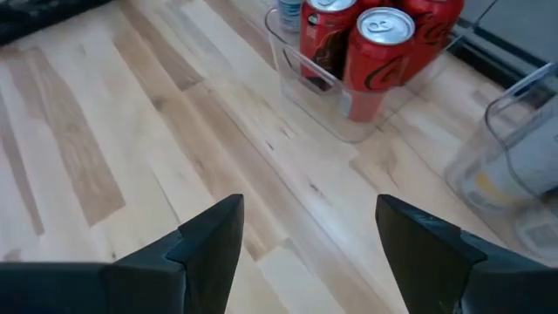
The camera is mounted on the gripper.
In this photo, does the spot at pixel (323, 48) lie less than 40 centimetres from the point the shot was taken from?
Yes.
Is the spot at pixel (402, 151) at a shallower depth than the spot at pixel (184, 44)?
Yes.
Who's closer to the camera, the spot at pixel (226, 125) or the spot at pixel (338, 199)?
The spot at pixel (338, 199).
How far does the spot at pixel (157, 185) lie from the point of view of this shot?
Roughly 34.4 centimetres.
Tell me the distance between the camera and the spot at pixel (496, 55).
Roughly 39.4 centimetres.
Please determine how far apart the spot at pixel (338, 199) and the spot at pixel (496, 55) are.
Roughly 31.2 centimetres.
